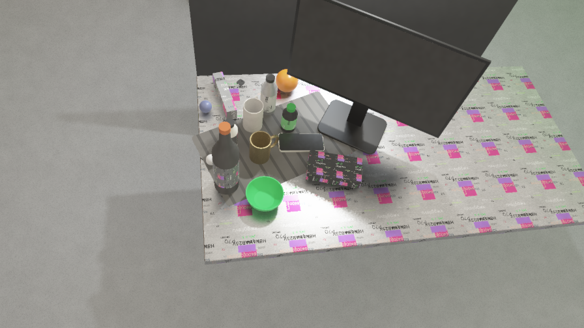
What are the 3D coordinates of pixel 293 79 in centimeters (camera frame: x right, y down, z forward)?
(0.6, -30.3, 150.9)

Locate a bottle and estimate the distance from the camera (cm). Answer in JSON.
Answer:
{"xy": [225, 161], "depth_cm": 115.5}

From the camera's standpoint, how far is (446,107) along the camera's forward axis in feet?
4.125

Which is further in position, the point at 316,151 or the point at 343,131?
the point at 343,131

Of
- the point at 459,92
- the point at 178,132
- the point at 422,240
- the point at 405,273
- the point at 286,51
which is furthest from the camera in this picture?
the point at 178,132

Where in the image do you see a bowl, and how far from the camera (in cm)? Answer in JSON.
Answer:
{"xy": [264, 193], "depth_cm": 132.5}

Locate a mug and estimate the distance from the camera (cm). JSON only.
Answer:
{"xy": [251, 118], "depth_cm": 138.4}

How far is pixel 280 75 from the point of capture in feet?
4.952

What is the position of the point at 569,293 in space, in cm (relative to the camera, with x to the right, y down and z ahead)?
(134.3, 63.0, 205.3)

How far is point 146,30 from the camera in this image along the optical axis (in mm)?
2674

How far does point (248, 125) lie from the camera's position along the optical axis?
1421 mm

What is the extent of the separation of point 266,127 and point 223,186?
0.299 meters

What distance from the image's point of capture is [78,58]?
248.8 cm

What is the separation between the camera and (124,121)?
2.292 m

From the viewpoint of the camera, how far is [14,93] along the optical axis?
2308mm

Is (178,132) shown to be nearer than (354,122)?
No

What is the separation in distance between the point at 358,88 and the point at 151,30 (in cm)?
182.2

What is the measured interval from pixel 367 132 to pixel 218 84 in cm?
54.7

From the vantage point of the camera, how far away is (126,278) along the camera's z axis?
73.14 inches

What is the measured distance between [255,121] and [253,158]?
12.7 cm
